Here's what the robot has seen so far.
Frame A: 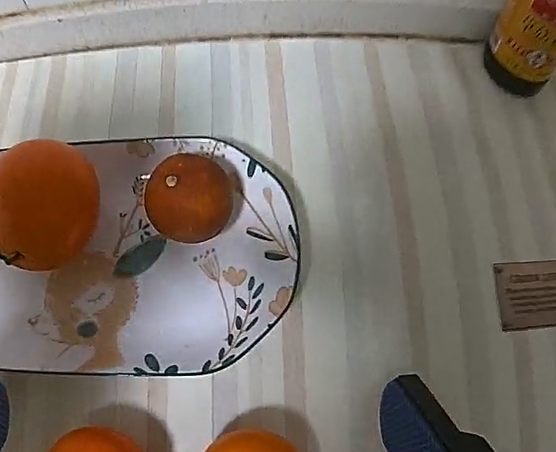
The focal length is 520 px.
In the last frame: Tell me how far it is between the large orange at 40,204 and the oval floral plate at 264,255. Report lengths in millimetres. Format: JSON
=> {"estimate_mm": 142}
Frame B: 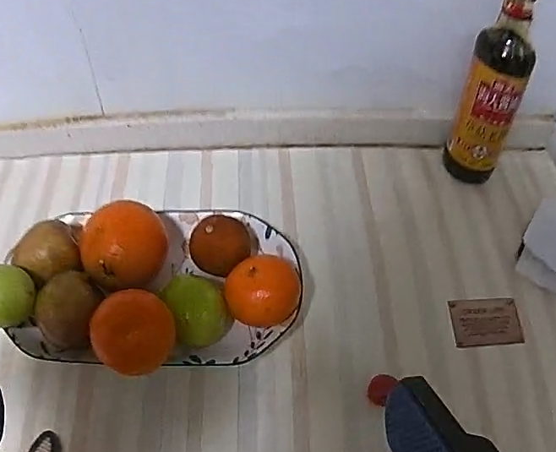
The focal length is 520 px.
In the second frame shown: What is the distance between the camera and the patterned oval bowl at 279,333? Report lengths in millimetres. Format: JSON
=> {"estimate_mm": 420}
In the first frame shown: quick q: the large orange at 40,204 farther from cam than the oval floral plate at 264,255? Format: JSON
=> {"estimate": false}
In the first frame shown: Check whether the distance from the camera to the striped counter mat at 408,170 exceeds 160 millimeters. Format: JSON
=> {"estimate": true}
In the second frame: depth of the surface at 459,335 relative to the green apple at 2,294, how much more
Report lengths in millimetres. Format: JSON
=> {"estimate_mm": 81}
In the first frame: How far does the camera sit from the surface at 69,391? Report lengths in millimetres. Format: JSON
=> {"estimate_mm": 304}
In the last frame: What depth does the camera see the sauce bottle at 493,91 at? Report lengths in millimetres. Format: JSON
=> {"estimate_mm": 473}
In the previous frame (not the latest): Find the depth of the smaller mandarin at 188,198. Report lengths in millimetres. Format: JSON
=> {"estimate_mm": 297}
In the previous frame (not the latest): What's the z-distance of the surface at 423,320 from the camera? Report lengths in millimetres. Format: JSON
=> {"estimate_mm": 336}
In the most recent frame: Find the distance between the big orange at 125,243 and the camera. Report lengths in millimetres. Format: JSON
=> {"estimate_mm": 412}
